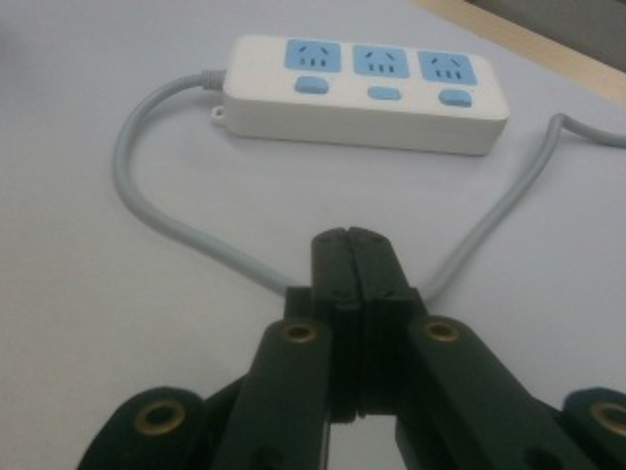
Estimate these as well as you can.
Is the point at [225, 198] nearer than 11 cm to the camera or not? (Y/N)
N
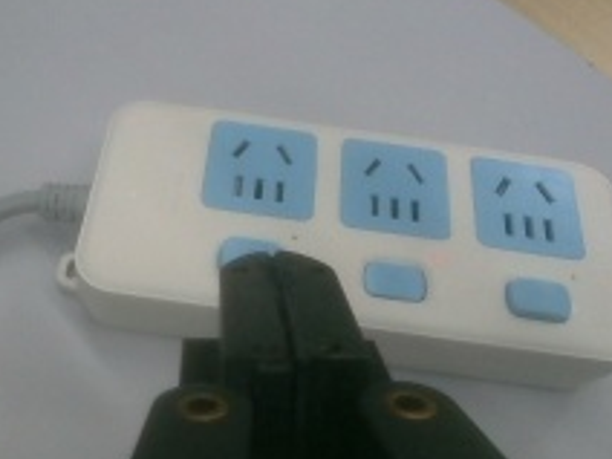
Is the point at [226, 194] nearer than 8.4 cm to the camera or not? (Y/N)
N
